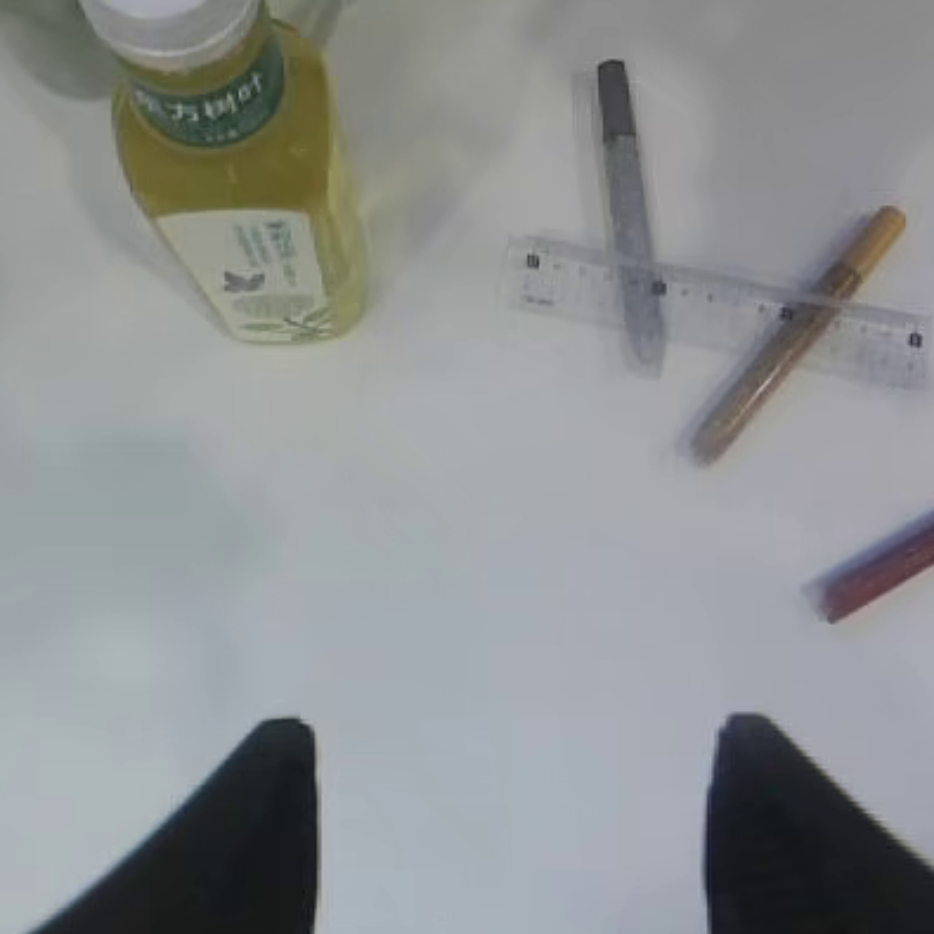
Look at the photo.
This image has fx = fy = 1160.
If the photo is rotated 180 degrees, on which side of the bottle at <230, 145> does the red pen at <906, 554> appear, left or right?
Answer:
Left.
If the gripper sweeps from the far right of the camera view to the far left, does it pass the red pen at <906, 554> before or after passing its current position?
Answer:
Before.
Considering only the bottle at <230, 145> and the ruler at <561, 280>, is the ruler at <561, 280> in the foreground or the background?
Answer:
The background.
After releasing the ruler at <561, 280>, which way in the camera image should the wrist move to get to the bottle at <230, 145>, left or right?
Answer:
Left.
With +z pointing forward from the camera, does the bottle at <230, 145> have the lesser z coordinate compared with the ruler at <561, 280>?
Answer:
Yes.
